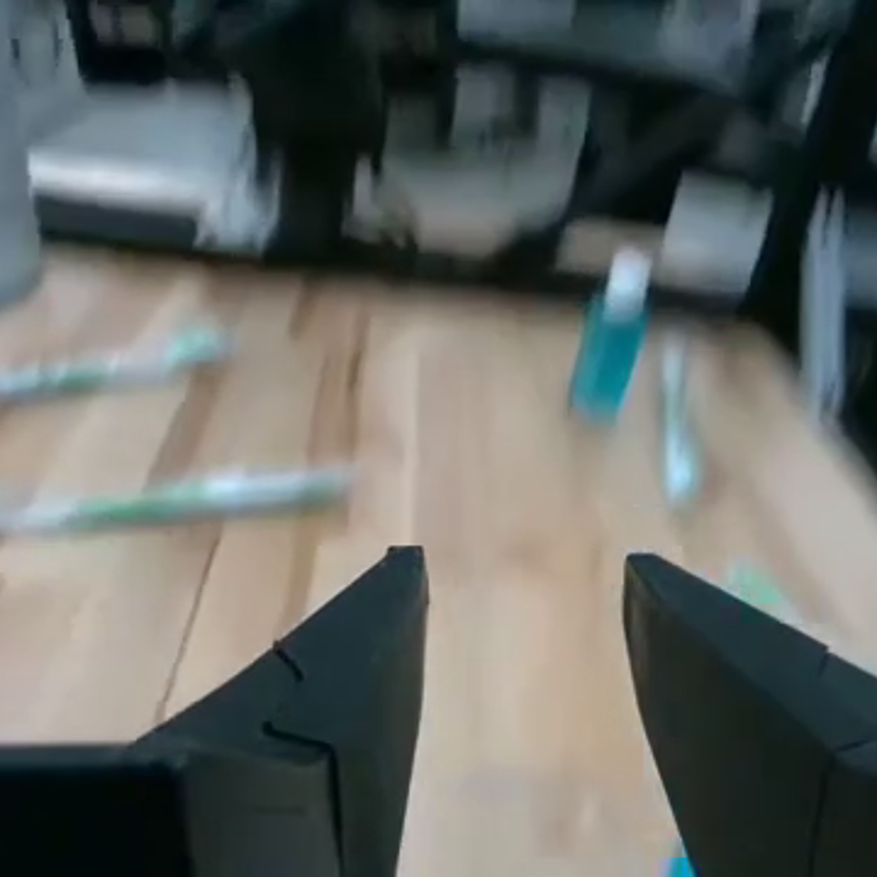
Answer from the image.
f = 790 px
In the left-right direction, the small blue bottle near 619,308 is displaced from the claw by 3.3 inches right.
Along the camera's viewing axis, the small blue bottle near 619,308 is 17.9 inches out.
